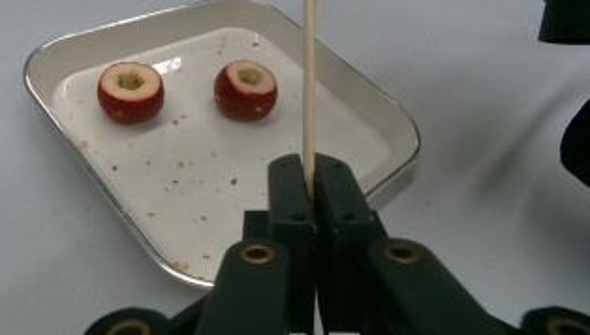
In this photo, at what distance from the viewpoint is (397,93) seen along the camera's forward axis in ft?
0.865

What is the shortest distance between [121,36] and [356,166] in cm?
13.9

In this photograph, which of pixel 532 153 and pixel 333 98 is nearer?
pixel 333 98

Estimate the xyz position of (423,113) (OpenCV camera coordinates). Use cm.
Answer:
(7.9, -3.3, 25.7)

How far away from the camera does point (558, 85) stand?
32.5 centimetres

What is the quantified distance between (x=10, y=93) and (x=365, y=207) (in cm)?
18.2

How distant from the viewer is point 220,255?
0.157 meters

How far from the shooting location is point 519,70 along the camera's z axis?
12.84 inches

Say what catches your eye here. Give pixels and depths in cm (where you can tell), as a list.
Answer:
- thin skewer (309,53)
- tray (53,57): 18.3 cm

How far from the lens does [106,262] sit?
0.145m

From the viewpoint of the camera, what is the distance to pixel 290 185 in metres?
0.094

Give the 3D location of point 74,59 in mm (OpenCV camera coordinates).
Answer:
(-109, -53, 192)

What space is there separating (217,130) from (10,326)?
0.374 feet

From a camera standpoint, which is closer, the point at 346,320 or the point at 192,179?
the point at 346,320

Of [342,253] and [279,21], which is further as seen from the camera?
[279,21]

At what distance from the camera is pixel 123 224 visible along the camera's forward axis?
0.156m

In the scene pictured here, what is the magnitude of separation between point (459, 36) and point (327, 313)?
12.43 inches

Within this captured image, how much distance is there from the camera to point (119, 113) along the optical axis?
6.84 inches
